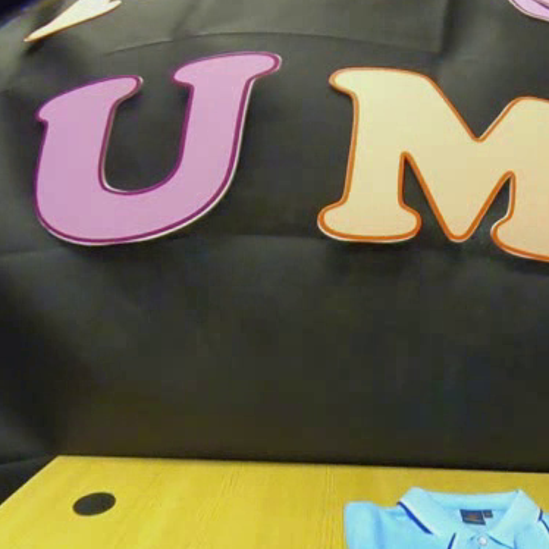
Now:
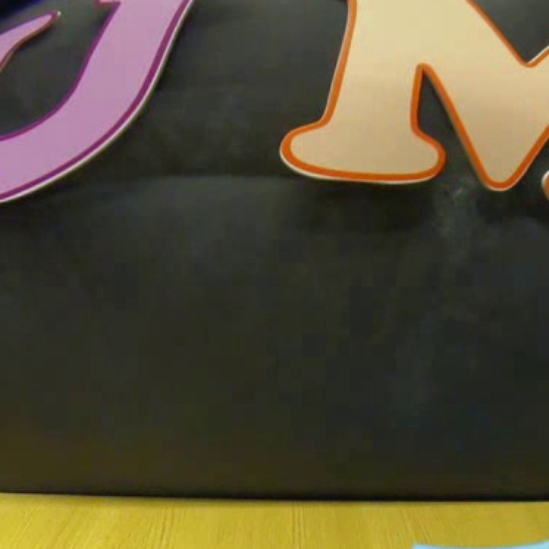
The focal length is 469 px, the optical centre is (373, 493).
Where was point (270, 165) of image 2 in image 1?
[312, 231]
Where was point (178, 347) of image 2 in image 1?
[254, 350]
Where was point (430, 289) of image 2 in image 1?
[419, 313]
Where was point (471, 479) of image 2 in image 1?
[459, 449]
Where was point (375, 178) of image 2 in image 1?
[376, 239]
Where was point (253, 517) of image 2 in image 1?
[299, 472]
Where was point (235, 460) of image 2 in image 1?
[288, 430]
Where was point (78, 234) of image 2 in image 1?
[188, 272]
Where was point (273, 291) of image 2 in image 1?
[317, 315]
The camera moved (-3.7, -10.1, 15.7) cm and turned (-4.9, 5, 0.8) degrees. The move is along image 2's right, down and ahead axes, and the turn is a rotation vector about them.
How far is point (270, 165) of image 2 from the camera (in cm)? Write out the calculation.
Same point in image 1: (312, 231)
Lens distortion: too large to triangulate
Depth ≈ 23.4 cm
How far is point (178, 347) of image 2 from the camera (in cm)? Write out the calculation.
Same point in image 1: (254, 350)
Lens distortion: too large to triangulate
Depth ≈ 31.2 cm
